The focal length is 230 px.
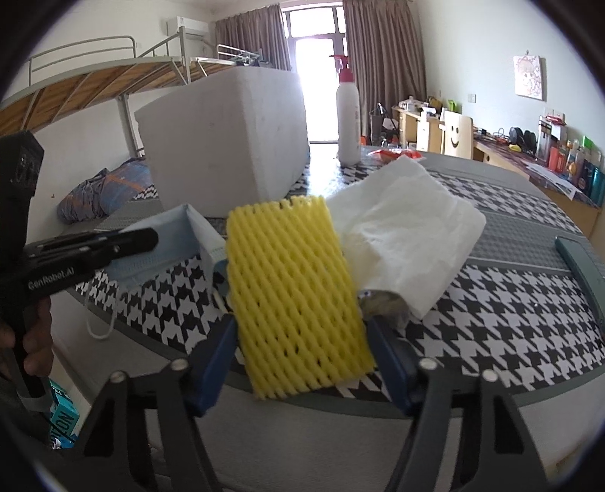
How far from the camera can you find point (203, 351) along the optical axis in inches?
3.13

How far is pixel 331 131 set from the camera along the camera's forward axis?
3465 millimetres

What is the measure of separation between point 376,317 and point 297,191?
22.6cm

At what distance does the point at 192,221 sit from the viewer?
150 mm

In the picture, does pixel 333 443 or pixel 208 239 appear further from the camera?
pixel 208 239

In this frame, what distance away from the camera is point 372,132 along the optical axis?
2.801m

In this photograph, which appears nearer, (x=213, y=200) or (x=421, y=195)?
(x=421, y=195)

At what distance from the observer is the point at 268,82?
0.185m

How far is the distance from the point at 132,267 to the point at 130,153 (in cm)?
273.9

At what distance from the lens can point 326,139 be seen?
3588 millimetres

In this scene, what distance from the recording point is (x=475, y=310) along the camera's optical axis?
4.99 inches

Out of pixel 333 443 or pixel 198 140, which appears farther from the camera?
pixel 198 140

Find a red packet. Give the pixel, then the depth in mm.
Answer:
(393, 152), 361 mm

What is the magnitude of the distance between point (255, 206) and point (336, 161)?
30.2 centimetres

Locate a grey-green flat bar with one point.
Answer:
(582, 265)

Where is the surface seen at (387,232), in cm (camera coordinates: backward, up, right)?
(-13.5, 1.6, 5.1)

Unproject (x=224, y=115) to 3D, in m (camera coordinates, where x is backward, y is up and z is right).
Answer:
(-0.173, 0.129, -0.071)

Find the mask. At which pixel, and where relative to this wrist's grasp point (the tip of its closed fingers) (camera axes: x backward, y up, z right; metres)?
(170, 242), offset (-0.031, 0.049, -0.105)

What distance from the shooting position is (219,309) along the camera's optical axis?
154 millimetres

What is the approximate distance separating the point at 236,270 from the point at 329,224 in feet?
0.194

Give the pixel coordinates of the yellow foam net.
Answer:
(295,295)

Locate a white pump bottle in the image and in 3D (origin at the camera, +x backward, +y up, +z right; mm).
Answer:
(348, 113), at (-309, 227, 72)
